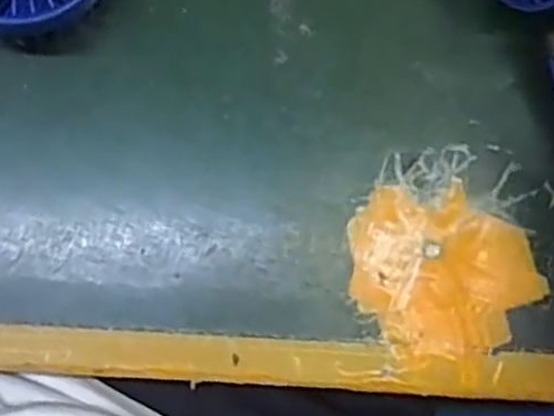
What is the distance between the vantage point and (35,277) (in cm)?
33.1

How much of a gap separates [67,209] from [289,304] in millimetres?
114

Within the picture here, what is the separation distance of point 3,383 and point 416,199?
271mm

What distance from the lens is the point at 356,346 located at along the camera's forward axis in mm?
341

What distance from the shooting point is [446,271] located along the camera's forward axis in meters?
0.35

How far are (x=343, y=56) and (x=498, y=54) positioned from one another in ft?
0.25

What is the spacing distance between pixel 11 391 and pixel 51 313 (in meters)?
0.13

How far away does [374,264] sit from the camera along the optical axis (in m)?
0.35

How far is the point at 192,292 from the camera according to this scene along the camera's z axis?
13.31 inches

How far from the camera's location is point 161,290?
337 mm

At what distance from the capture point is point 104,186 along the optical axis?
13.40 inches

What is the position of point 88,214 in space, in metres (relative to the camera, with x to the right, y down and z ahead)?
(-0.090, 0.003, 0.338)

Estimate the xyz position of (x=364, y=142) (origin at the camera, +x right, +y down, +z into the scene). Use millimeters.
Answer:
(42, -32, 352)

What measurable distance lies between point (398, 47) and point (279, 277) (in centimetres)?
12.8

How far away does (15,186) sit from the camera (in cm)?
33.7

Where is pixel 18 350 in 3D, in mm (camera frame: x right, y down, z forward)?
(-119, 65, 327)

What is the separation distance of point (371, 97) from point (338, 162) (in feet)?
0.12

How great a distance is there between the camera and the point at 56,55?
34.2 centimetres
